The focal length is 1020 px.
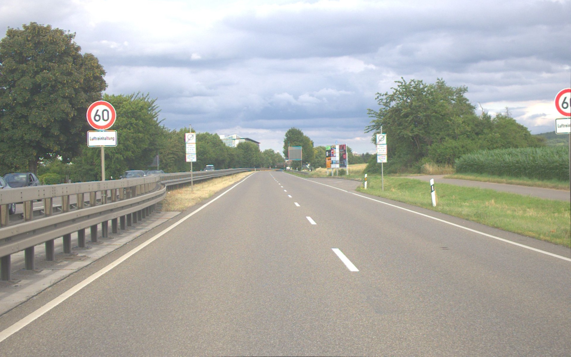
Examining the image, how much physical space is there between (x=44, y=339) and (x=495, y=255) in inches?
398

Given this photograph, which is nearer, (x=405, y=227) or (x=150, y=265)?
(x=150, y=265)

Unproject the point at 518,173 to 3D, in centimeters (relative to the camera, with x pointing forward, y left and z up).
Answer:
(6230, -1438, 9)

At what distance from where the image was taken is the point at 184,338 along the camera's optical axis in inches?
355

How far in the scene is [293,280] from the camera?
528 inches

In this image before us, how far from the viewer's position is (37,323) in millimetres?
9704

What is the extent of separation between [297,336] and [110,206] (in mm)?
9601

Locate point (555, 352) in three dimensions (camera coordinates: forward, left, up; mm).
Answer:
(8269, -2203, -1432)

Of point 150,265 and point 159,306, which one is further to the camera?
point 150,265

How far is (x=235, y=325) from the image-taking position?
31.6ft

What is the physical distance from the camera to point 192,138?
59703mm

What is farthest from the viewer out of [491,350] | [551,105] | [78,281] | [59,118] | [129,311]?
[59,118]

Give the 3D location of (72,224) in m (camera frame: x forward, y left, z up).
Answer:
(14.95, 3.10, -0.72)

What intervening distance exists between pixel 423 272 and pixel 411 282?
1337mm

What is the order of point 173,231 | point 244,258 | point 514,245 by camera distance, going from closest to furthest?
1. point 244,258
2. point 514,245
3. point 173,231

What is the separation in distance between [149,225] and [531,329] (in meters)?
17.1

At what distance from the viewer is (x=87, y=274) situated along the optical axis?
553 inches

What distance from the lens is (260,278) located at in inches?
534

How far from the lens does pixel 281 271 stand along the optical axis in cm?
1452

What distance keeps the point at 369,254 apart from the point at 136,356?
9.82 meters

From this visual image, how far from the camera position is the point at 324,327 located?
9.56m

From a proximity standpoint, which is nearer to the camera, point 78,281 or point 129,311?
point 129,311

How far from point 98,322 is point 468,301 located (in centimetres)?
414
